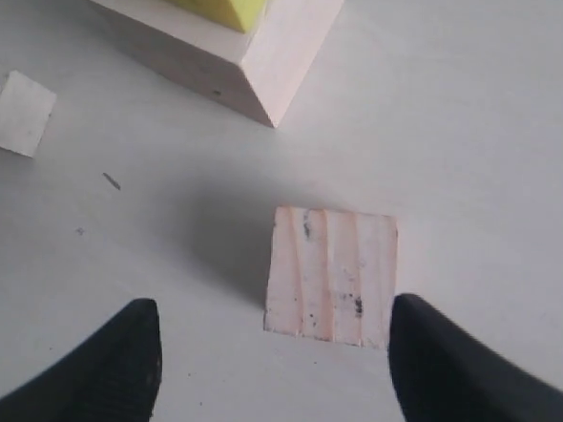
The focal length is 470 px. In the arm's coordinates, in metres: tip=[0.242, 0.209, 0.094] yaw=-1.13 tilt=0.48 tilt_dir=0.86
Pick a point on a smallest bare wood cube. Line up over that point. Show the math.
Smallest bare wood cube: at (333, 259)
Spot straight below the gripper: (304, 298)
Gap right in the image: about 0.011 m
Gap up in the image: about 0.016 m
Image right, in the arm's axes = (cos(yaw), sin(yaw)) = (cos(-1.13), sin(-1.13)) = (0.427, -0.904)
Image up, in the arm's axes = (-sin(yaw), cos(yaw)) = (0.904, 0.427)
Move = gap right * image right + gap up * image up = 0.011 * (0.427, -0.904) + 0.016 * (0.904, 0.427) = (0.019, -0.003) m
New position = tip + move = (0.242, 0.209) + (0.019, -0.003) = (0.261, 0.206) m
Distance to move = sqrt(0.019^2 + (-0.003)^2) = 0.019 m
Lined up before the move (within 0.02 m)? 0.019 < 0.02, so yes
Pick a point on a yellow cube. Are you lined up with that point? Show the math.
Yellow cube: at (236, 9)
Spot straight below the gripper: (304, 298)
Gap right in the image: about -0.022 m
Gap up in the image: about 0.101 m
Image right, in the arm's axes = (cos(yaw), sin(yaw)) = (cos(-1.13), sin(-1.13)) = (0.427, -0.904)
Image up, in the arm's axes = (-sin(yaw), cos(yaw)) = (0.904, 0.427)
Move = gap right * image right + gap up * image up = -0.022 * (0.427, -0.904) + 0.101 * (0.904, 0.427) = (0.082, 0.063) m
New position = tip + move = (0.242, 0.209) + (0.082, 0.063) = (0.324, 0.272) m
Distance to move = sqrt(0.082^2 + 0.063^2) = 0.103 m
Lined up (within 0.02 m)? 0.103 >= 0.02, so no
